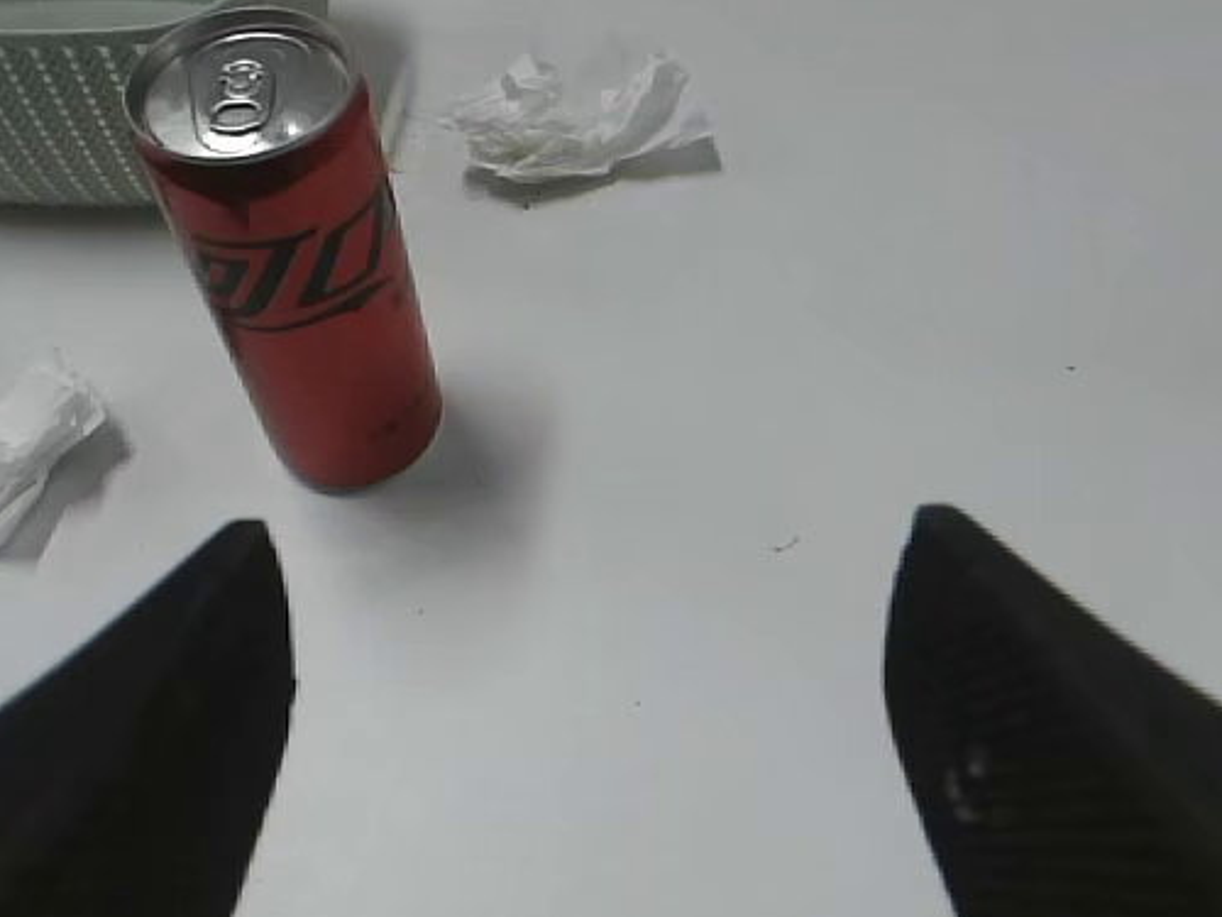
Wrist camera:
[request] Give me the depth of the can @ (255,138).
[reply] The depth is 278mm.
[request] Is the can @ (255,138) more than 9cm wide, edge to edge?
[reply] no
